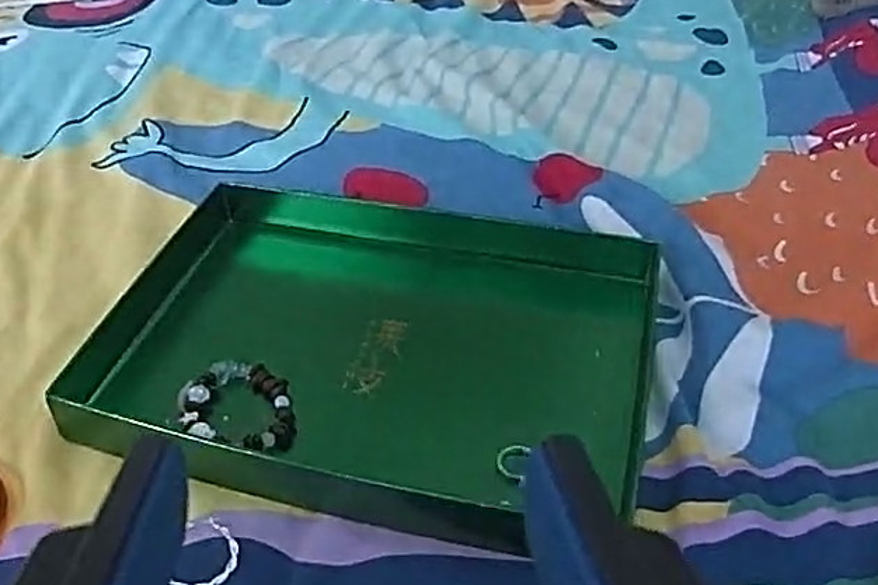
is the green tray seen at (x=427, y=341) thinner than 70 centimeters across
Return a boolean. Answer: True
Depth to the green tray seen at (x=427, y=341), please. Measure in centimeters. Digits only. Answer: 49.7
